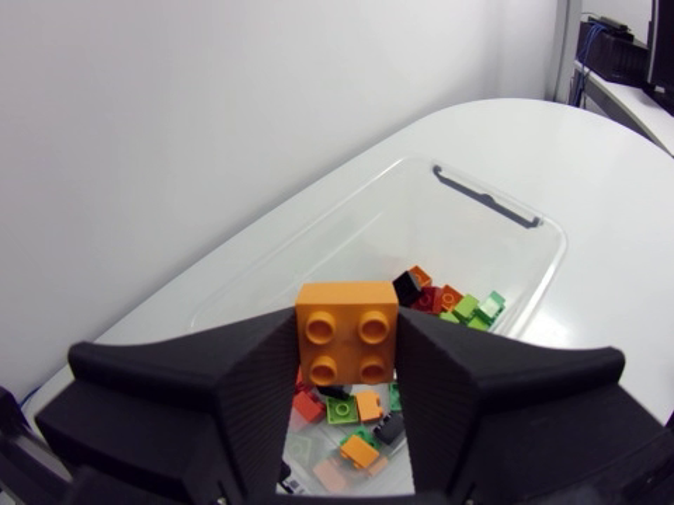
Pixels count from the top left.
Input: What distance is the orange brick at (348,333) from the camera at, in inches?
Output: 3.9 in
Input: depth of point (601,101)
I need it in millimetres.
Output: 821 mm
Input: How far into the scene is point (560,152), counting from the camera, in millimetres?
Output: 542 mm
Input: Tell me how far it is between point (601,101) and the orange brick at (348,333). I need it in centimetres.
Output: 140.0 cm
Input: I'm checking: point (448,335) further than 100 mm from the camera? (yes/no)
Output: no
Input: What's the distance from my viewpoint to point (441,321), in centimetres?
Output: 8.3 cm
